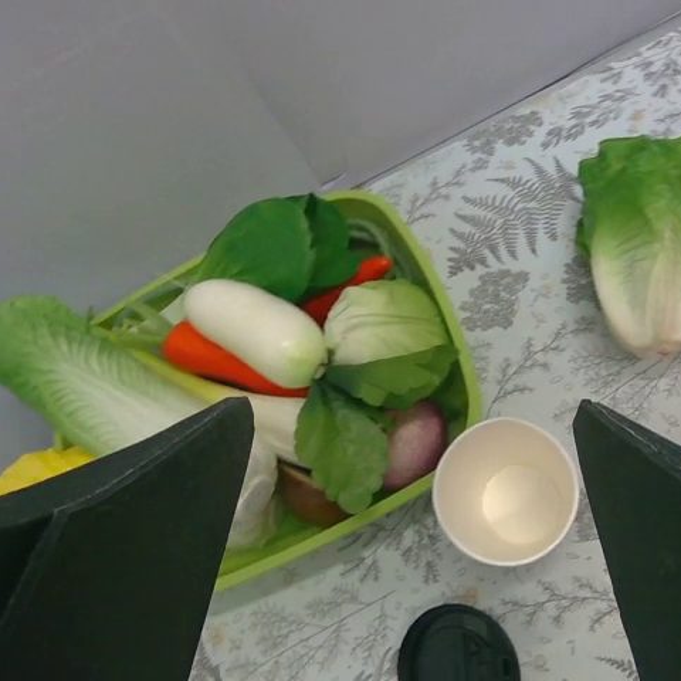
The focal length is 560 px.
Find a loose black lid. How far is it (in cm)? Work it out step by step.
Pixel: (458, 649)
Edge pixels: (402, 641), (511, 641)
Span in pixels = 511 - 402 = 109 px
True span: about 8.0 cm
Depth = focal length * true span / span in pixels = 560 * 8.0 / 109 = 41.1 cm
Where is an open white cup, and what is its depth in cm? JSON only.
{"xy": [505, 490], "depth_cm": 39.4}
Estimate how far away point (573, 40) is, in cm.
55.5
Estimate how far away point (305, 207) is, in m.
0.443
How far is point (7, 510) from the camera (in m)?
0.074
